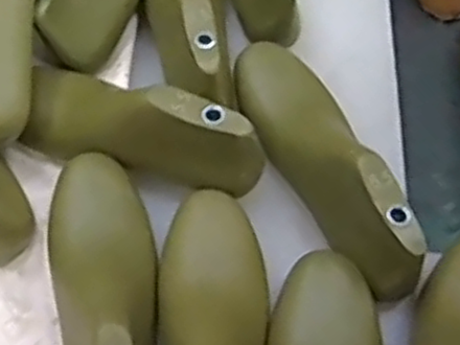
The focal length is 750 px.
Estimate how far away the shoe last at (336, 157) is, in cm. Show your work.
Edges: (246, 47), (416, 287)
Actual span ≈ 21.8 cm
Apparent span = √((416 − 246)² + (287 − 47)²) = 294 px
Depth = focal length × actual span / apparent span = 750 × 21.8 / 294 = 55.6 cm
